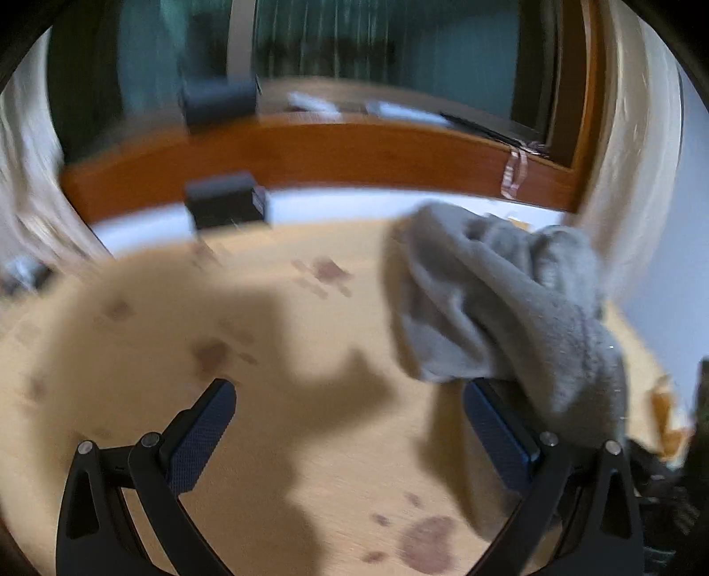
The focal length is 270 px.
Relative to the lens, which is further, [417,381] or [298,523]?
[417,381]

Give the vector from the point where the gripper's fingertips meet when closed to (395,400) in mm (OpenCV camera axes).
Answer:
(36, 47, 69)

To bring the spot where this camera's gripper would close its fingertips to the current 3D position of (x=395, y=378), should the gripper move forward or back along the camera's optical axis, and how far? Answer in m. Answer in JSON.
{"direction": "forward", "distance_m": 0.085}

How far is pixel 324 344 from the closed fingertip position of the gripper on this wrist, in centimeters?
11.1

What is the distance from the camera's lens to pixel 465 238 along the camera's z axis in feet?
0.745

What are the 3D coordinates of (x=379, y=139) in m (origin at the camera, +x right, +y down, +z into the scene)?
(0.045, -0.230, 0.349)

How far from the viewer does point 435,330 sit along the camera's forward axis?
0.218 metres

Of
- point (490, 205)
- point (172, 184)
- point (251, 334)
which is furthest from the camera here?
point (490, 205)

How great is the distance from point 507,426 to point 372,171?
392 millimetres

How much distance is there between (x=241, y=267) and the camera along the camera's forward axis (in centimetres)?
31.5

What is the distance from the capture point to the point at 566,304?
149mm

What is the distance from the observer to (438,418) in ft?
0.617

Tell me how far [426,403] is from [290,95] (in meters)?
0.471

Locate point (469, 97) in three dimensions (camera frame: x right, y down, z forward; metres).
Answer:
(0.265, -0.440, 0.434)

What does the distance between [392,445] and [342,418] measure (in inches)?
1.65

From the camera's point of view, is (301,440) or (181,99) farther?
(181,99)

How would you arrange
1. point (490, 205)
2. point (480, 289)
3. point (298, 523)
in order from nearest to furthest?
point (298, 523) → point (480, 289) → point (490, 205)

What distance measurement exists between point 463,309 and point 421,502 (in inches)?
5.92

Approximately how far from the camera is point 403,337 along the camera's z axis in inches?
9.87

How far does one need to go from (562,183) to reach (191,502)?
2.712 feet

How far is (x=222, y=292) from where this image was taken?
0.280 metres

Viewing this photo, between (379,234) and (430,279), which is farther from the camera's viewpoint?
(379,234)

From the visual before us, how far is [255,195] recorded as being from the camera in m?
0.349

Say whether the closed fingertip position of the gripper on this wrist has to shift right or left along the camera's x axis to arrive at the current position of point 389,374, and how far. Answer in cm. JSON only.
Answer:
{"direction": "right", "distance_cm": 3.4}

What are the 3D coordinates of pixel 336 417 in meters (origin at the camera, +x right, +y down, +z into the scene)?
(-0.010, 0.090, 0.187)

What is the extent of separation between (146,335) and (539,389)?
0.351 metres

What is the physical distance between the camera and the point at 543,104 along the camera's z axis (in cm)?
42.7
